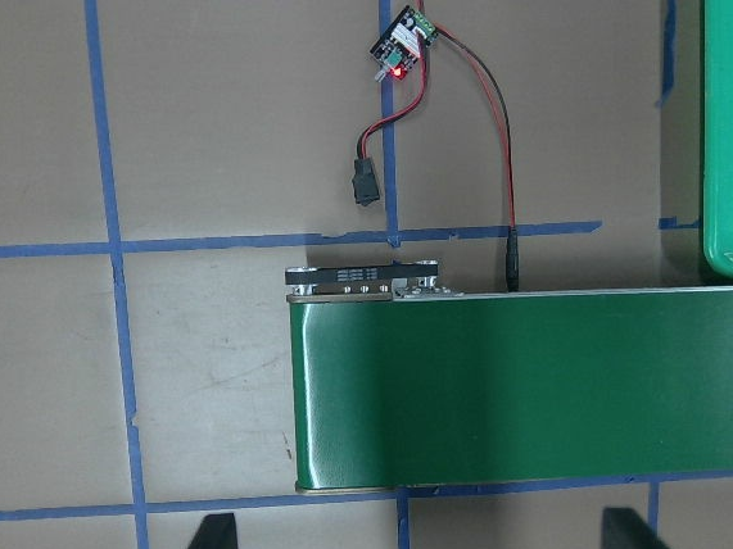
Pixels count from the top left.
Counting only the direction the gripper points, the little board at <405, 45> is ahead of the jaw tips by 35.5 centimetres.
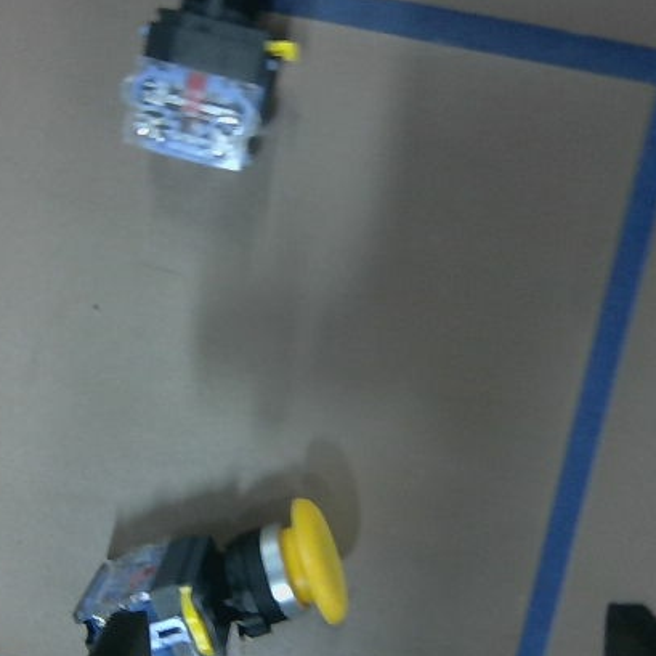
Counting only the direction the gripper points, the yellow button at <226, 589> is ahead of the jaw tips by 6.5 centimetres.
